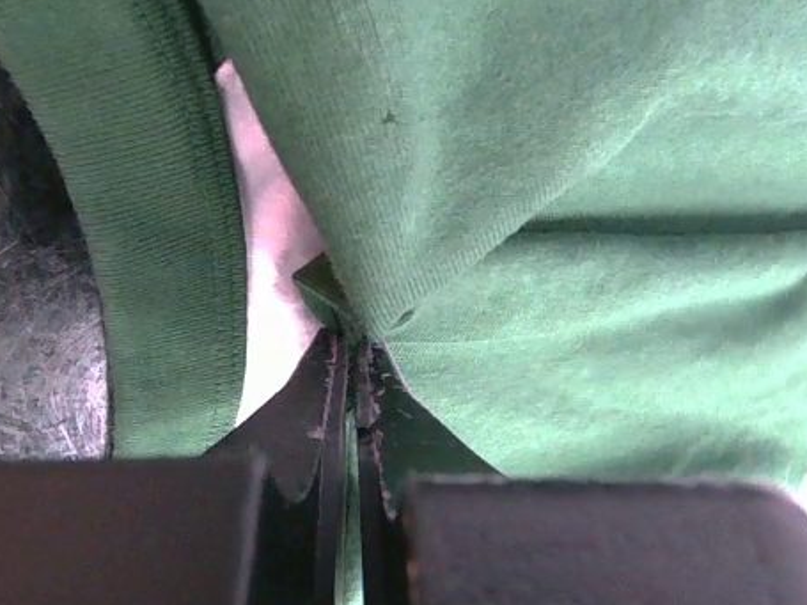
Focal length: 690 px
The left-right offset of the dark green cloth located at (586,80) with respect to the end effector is 4cm right.
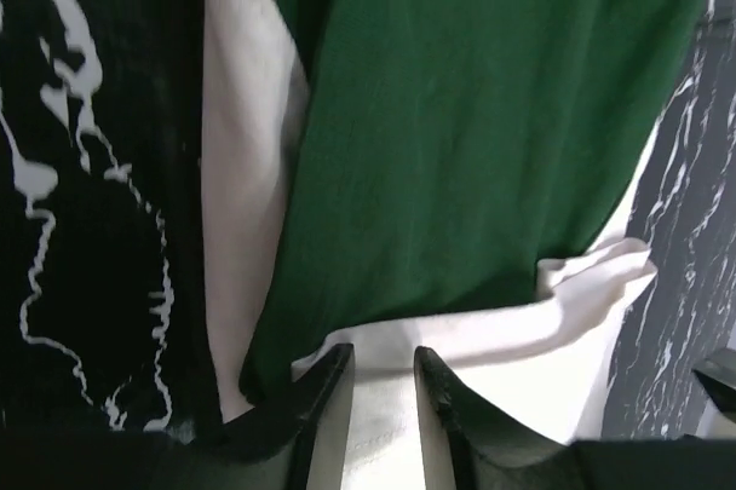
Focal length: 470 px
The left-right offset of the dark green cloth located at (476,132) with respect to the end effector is 3cm right.
